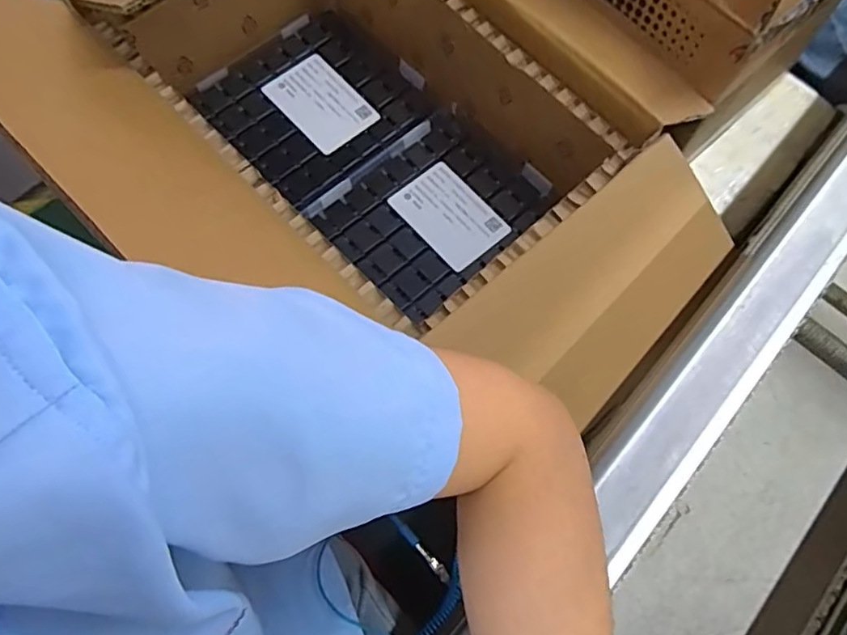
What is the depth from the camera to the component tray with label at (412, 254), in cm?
56.5
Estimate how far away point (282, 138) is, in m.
0.580
